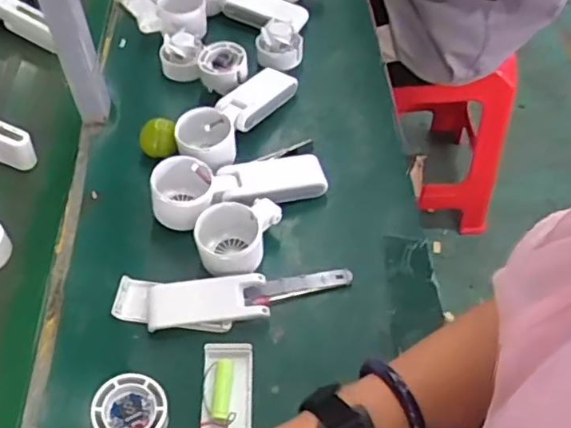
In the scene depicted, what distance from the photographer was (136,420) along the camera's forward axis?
421 mm

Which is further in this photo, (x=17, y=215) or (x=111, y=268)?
(x=17, y=215)

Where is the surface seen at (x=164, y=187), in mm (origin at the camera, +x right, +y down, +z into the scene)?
(-122, -26, 581)

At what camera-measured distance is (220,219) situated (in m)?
0.539

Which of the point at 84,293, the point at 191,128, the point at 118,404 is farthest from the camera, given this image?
the point at 191,128

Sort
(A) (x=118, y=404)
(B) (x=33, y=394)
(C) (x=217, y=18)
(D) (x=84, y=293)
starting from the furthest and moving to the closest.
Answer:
(C) (x=217, y=18) > (D) (x=84, y=293) > (B) (x=33, y=394) > (A) (x=118, y=404)

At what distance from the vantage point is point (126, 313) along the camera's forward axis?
512 millimetres

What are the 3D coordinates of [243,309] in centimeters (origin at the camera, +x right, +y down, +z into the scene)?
(-3.7, 8.2, 50.1)

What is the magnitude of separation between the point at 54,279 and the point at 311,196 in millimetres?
258

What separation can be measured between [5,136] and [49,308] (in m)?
0.218

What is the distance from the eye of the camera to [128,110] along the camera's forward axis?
26.77 inches

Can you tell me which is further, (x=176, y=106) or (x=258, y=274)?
(x=176, y=106)

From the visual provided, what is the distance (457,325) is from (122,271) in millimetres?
298

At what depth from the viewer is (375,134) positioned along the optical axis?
2.118ft

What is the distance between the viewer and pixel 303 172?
585mm

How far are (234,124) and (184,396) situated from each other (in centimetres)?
28.1

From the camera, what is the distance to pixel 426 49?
1036 millimetres

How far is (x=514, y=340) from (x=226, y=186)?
0.320 meters

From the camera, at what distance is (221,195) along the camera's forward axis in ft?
1.843

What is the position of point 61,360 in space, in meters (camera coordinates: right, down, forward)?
(-0.193, 0.126, 0.489)

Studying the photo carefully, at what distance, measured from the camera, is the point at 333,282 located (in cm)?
53.2

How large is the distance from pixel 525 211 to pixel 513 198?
4.1cm

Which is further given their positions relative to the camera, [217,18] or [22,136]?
[217,18]
